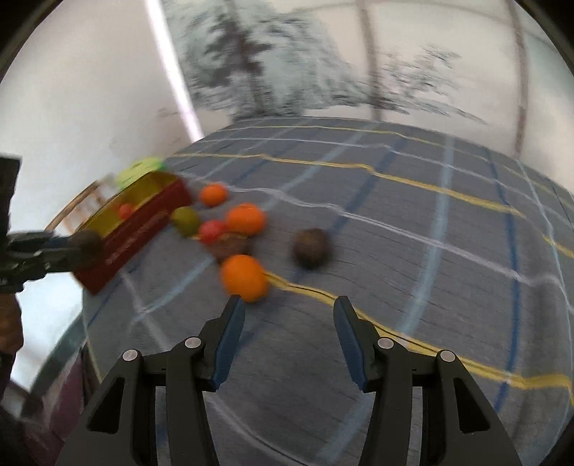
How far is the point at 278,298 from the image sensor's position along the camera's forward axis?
0.18 meters

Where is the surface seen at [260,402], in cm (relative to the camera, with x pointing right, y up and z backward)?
(-1.8, -10.5, -11.8)

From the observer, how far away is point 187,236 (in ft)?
0.88

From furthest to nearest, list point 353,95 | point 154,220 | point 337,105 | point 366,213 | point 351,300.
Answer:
point 337,105
point 353,95
point 154,220
point 366,213
point 351,300

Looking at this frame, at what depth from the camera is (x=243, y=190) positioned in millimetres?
328

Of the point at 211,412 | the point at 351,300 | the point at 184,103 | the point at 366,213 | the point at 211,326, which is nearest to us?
the point at 211,326

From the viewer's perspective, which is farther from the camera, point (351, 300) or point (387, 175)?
point (387, 175)

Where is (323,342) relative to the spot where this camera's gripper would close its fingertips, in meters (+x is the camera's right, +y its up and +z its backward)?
(0.024, -0.034, -0.014)

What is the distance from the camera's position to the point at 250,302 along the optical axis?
0.564ft

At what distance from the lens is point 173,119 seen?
3.364 ft

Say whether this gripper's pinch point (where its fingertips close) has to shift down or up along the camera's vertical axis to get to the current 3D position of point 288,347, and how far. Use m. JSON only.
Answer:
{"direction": "down", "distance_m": 0.038}

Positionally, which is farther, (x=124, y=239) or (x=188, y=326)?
(x=124, y=239)

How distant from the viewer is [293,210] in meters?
0.26

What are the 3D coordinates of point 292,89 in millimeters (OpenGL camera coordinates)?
(20, 584, -696)

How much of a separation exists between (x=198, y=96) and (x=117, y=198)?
90.1cm

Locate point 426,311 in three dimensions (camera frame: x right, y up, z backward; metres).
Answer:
(0.108, -0.053, -0.140)

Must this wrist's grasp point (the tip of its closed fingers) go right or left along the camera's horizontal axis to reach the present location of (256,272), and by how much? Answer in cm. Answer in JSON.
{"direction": "left", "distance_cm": 2.5}

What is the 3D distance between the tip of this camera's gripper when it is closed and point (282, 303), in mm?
46

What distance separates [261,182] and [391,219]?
20.4 cm

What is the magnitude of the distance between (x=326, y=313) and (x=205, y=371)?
0.11 meters

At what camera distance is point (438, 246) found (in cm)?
18.2

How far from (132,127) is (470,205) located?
137.3 centimetres

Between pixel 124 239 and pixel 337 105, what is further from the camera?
pixel 337 105

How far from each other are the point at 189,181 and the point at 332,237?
0.33m

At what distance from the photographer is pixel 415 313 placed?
5.60 inches

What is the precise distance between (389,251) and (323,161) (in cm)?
22.4

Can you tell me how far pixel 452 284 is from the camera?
149mm
